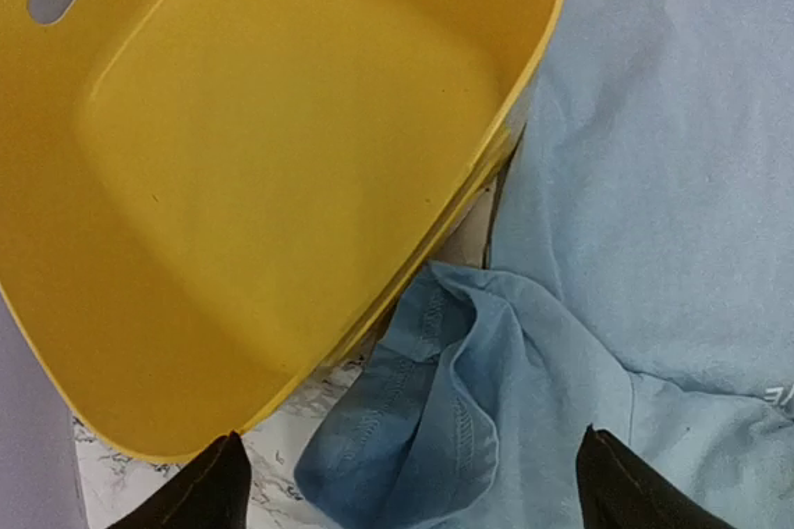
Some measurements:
Identify whether the cloth at (658, 306) is left or right of the gripper in the image. right
Forward gap along the gripper's pointing direction between gripper tips and the cloth at (658, 306) (inches)? 3.6
